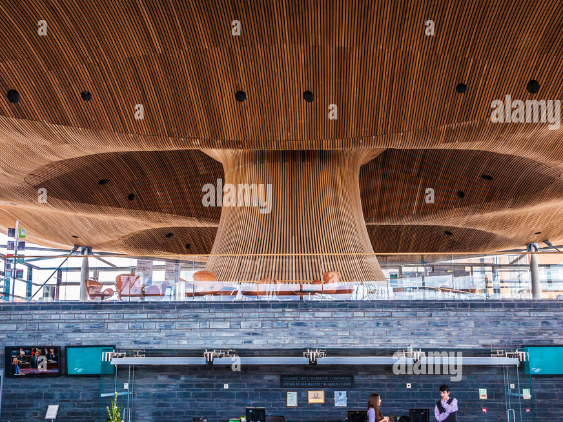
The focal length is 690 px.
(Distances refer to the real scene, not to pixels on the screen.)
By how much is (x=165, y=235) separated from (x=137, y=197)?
5.89m

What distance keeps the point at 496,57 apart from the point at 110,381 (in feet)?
29.7

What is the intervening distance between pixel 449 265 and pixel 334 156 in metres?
5.02

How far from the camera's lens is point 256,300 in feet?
41.7

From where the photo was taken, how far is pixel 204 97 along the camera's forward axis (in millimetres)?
13679

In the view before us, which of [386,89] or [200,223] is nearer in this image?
[386,89]

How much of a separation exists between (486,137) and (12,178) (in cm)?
1325

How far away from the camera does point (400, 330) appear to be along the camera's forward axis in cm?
1267

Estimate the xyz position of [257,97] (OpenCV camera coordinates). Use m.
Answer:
(-0.48, -2.25, 13.65)

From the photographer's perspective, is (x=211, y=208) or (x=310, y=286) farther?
(x=211, y=208)

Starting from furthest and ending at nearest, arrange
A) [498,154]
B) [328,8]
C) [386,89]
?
[498,154]
[386,89]
[328,8]

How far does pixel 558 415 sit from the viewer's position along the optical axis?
40.6 ft

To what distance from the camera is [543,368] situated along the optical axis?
12472 millimetres

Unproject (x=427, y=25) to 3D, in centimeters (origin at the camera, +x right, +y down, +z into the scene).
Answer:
(248, -316, 1197)

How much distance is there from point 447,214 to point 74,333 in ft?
52.5

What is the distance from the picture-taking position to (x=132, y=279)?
43.2 feet

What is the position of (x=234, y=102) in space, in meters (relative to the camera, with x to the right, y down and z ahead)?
(-0.96, -2.19, 13.83)

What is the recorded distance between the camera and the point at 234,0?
11.2 m

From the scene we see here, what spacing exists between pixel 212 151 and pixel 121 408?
7870 millimetres

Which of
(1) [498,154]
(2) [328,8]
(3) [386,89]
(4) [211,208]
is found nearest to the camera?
(2) [328,8]

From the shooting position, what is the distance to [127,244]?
102 ft

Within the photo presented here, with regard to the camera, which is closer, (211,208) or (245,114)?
(245,114)

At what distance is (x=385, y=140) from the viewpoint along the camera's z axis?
15407 mm
